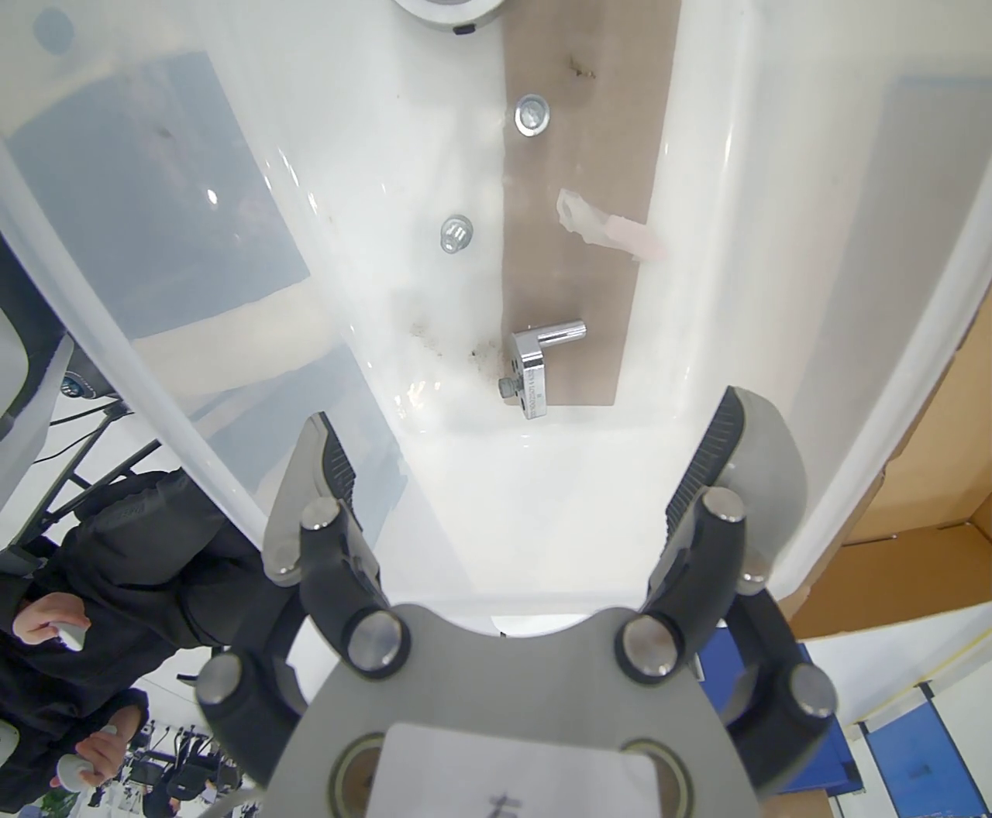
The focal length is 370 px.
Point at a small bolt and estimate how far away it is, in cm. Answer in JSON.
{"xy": [456, 234], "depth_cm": 15.7}
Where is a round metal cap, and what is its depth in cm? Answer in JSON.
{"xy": [532, 114], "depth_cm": 13.2}
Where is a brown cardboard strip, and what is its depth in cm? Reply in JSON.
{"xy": [590, 45], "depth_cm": 12.0}
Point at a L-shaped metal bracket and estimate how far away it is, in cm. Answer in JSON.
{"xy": [535, 369], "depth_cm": 17.1}
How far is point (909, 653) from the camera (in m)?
2.386
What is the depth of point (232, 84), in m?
0.121
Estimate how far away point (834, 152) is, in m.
0.139
